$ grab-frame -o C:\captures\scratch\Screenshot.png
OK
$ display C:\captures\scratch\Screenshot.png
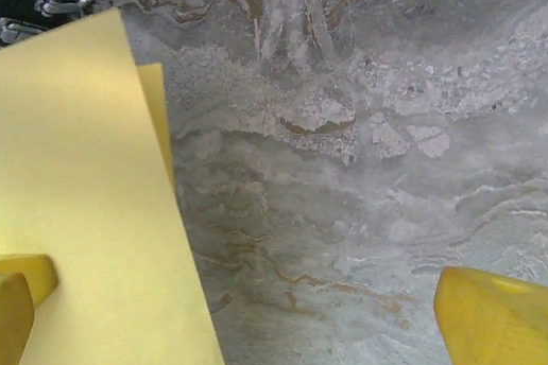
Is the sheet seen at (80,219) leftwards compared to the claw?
Yes.

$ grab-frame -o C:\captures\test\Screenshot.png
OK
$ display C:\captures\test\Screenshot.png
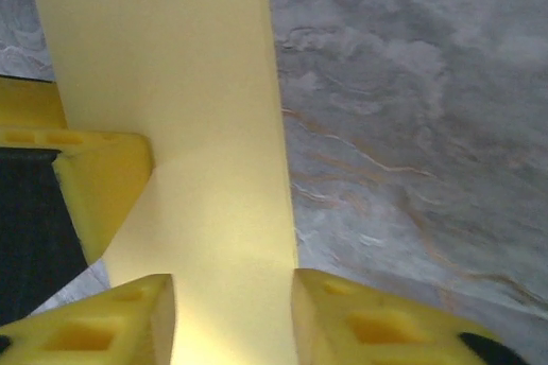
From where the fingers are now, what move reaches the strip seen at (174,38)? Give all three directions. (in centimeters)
The fingertips need to go 1.7 cm to the left, 4.5 cm up and 5.5 cm forward.

